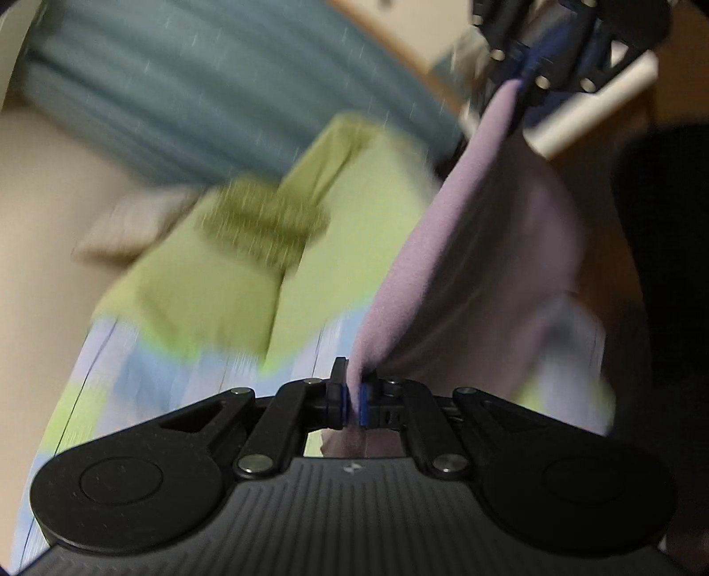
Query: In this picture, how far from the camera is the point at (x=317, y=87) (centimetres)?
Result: 121.9 centimetres.
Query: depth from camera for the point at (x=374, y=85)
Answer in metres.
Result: 1.218 metres.
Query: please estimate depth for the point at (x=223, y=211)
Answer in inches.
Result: 39.8 inches.
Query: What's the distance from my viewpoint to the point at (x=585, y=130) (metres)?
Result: 0.385 metres.
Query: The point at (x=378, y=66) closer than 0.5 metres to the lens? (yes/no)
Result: No.
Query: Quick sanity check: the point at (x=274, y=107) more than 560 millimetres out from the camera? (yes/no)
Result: Yes.
